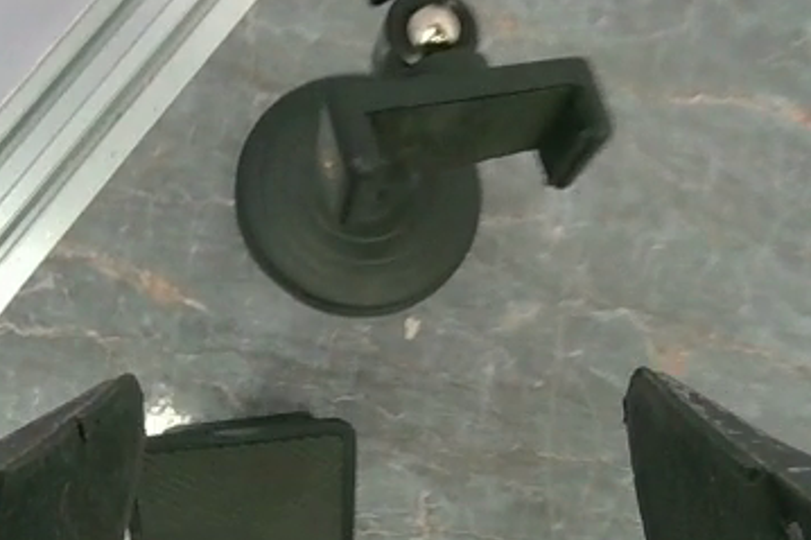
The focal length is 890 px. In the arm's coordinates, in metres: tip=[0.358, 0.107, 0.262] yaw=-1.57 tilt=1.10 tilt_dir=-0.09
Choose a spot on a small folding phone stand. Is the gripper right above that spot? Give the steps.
Small folding phone stand: at (242, 538)
Where the gripper would land: (323, 432)
Error right in the image ≈ -0.022 m
Error up in the image ≈ -0.031 m
Image right, in the arm's axes = (cos(yaw), sin(yaw)) = (cos(-1.57), sin(-1.57)) = (0.001, -1.000)
Image up, in the arm's axes = (-sin(yaw), cos(yaw)) = (1.000, 0.001)
Move = error right × image right + error up × image up = -0.022 × (0.001, -1.000) + (-0.031) × (1.000, 0.001) = (-0.031, 0.022) m
New position = tip + move = (0.358, 0.107) + (-0.031, 0.022) = (0.327, 0.129) m
Distance to move = √((-0.031)² + 0.022²) = 0.038 m
Lined up (within 0.02 m)? 0.038 ≥ 0.02, so no
